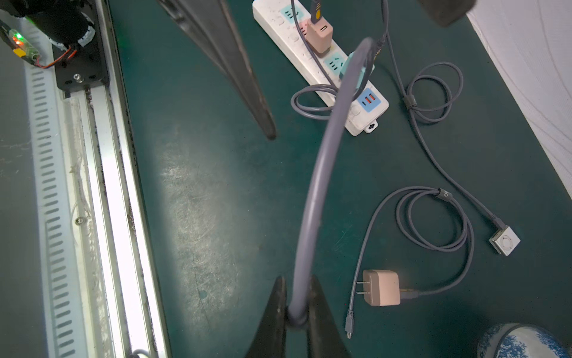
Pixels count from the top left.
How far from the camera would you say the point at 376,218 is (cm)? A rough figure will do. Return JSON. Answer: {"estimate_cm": 34}
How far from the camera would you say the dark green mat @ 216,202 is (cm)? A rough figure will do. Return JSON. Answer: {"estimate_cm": 32}
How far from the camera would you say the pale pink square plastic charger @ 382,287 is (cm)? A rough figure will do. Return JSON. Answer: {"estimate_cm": 28}
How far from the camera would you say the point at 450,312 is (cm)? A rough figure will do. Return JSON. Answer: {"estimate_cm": 32}
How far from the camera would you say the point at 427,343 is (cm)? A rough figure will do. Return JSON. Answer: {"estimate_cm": 30}
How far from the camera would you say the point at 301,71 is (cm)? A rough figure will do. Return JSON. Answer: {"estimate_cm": 37}
